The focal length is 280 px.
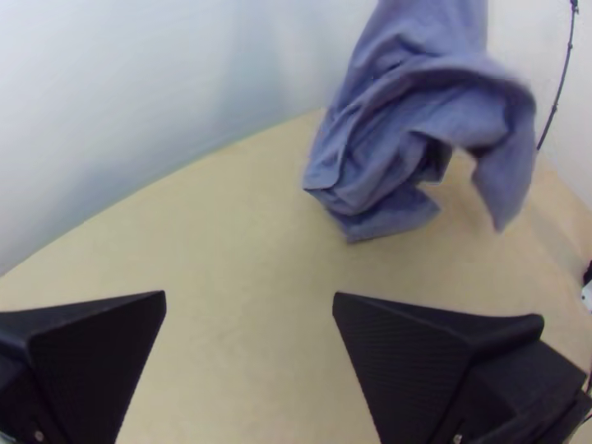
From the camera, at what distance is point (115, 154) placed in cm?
48.1

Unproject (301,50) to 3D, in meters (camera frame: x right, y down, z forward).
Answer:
(0.029, -0.418, 0.605)

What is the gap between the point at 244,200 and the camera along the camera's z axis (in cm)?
41.7

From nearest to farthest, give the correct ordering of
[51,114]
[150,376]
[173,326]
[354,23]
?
[150,376] < [173,326] < [51,114] < [354,23]

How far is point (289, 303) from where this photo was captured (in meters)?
0.312

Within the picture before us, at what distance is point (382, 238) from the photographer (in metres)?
0.367

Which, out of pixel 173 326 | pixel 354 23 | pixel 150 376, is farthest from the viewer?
pixel 354 23

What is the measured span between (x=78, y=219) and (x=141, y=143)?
0.231 m

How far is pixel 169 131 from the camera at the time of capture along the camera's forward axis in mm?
535

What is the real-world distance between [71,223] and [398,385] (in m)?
0.675

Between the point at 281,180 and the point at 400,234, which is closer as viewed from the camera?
the point at 400,234

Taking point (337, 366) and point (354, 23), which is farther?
point (354, 23)

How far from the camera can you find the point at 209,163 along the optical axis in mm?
478

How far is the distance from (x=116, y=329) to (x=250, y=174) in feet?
1.335

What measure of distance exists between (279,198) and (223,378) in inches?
10.26

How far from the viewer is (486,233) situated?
0.368 metres

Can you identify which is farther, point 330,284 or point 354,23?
point 354,23

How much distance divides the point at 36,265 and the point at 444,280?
0.638 meters

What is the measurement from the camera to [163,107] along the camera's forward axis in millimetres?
491

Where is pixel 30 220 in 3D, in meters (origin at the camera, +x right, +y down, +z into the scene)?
(-0.563, -0.006, 0.411)

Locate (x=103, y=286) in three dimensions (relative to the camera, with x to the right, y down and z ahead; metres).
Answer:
(-0.263, 0.091, 0.319)

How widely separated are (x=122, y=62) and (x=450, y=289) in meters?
0.628

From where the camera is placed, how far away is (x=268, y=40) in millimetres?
540
